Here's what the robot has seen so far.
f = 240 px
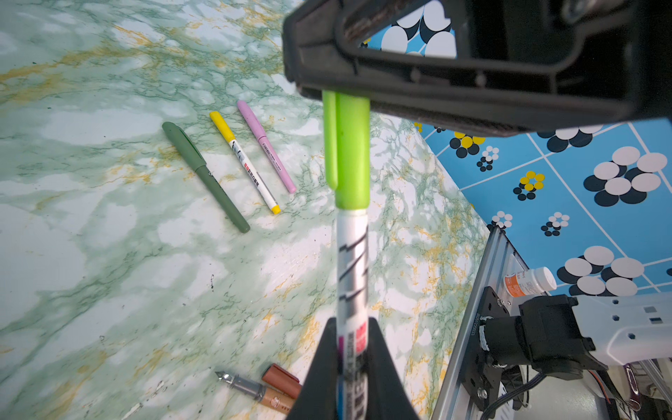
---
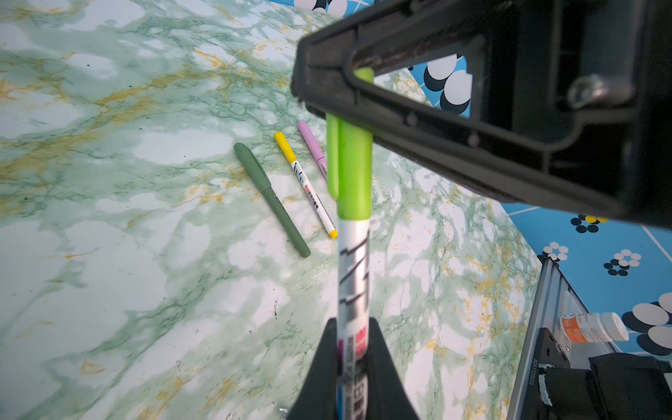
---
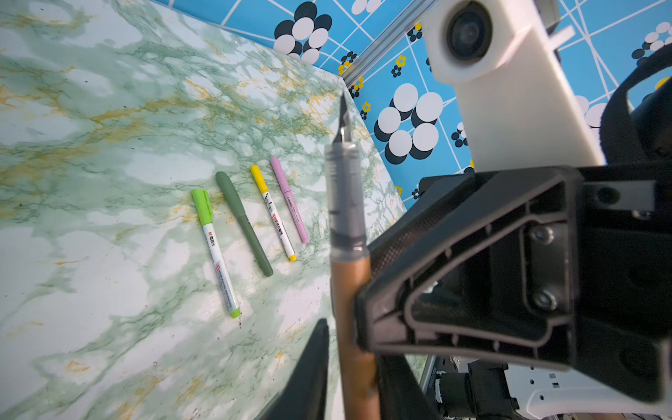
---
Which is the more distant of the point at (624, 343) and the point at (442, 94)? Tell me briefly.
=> The point at (442, 94) is further away.
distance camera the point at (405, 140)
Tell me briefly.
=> Somewhere near 74.2 centimeters.
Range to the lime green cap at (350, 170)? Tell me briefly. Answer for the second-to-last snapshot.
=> Roughly 6.6 centimeters from the viewpoint.
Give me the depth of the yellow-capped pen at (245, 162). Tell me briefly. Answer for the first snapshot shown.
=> I'd estimate 28.3 centimeters.
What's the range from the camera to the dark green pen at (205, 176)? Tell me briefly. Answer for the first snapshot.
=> Estimated at 25.0 centimeters.
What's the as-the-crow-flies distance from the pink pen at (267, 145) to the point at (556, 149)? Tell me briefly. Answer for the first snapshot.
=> Somewhere around 59.3 centimeters.
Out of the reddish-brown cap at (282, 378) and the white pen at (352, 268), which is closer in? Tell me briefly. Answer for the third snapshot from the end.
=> The white pen is nearer the lens.
